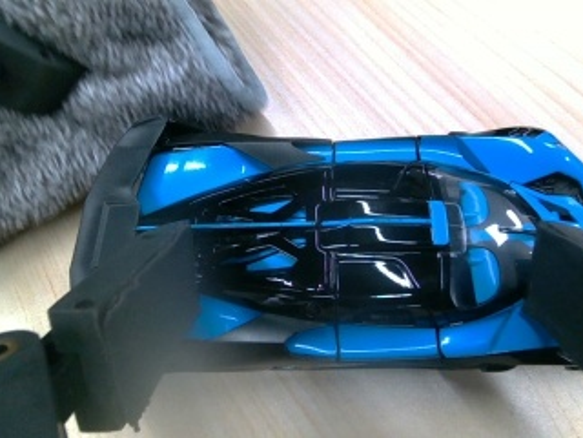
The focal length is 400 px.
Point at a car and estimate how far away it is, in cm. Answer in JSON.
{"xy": [365, 236], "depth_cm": 9.4}
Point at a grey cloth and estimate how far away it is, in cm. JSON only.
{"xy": [155, 50], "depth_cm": 11.8}
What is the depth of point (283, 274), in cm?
9.6
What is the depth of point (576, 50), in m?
0.159
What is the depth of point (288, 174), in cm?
10.8
